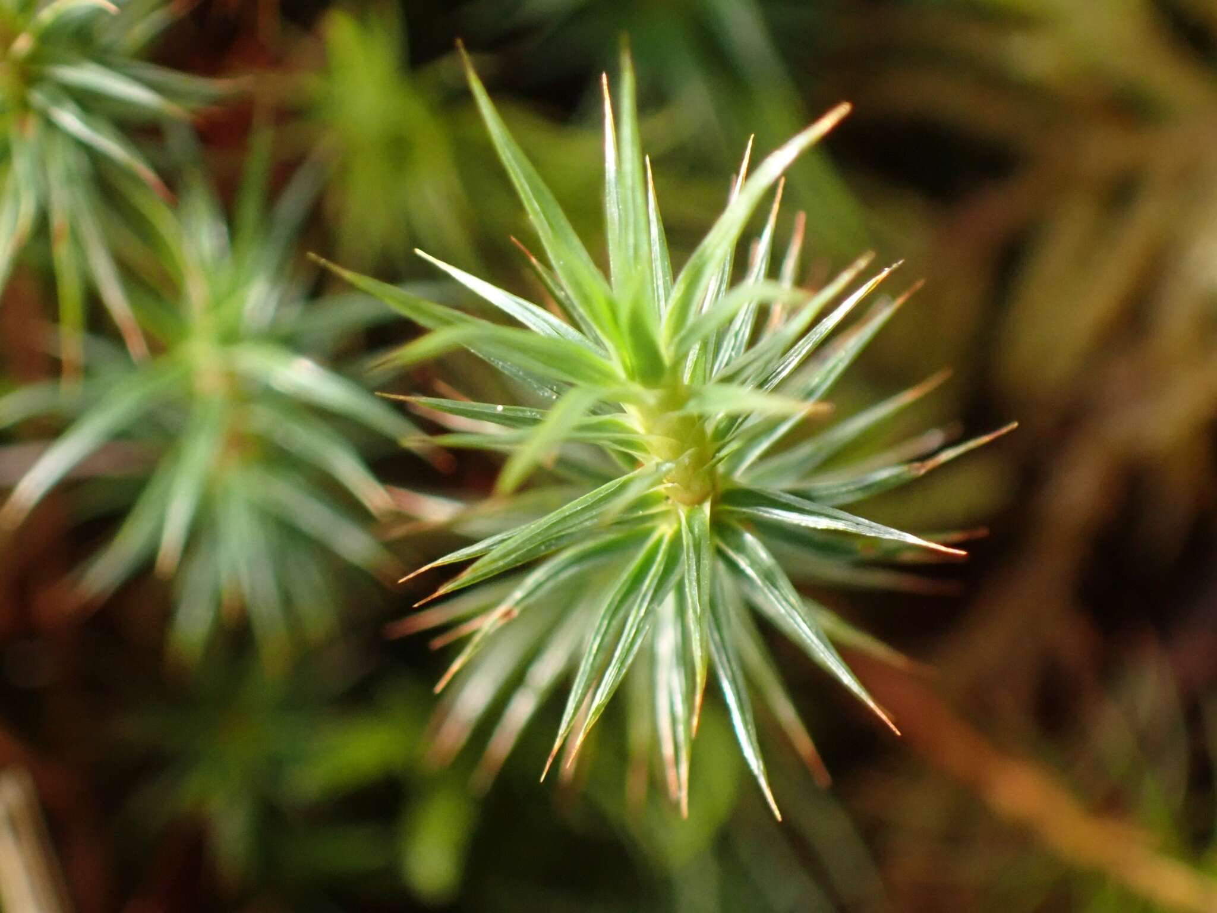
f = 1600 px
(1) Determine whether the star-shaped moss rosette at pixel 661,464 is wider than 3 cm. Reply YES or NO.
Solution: NO.
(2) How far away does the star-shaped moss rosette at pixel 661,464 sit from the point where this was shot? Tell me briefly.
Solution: Looks like 3 cm.
